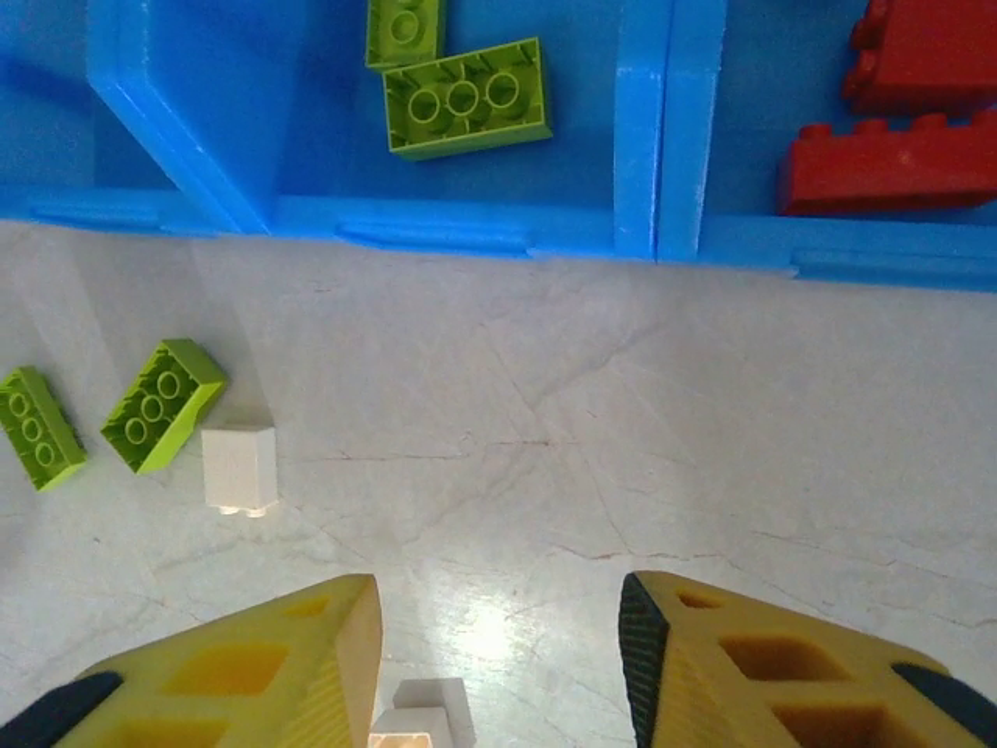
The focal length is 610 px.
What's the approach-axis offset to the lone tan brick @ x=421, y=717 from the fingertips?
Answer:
Something like 11 centimeters.
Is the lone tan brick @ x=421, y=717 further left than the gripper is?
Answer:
Yes.
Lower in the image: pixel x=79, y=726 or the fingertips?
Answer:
In the image, pixel x=79, y=726 appears lower than the fingertips.
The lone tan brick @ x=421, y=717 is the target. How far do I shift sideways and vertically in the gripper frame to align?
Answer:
You'd move 3 centimeters to the left and 19 centimeters down.
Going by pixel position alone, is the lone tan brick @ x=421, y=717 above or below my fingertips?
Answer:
The lone tan brick @ x=421, y=717 appears below the fingertips in the shot.
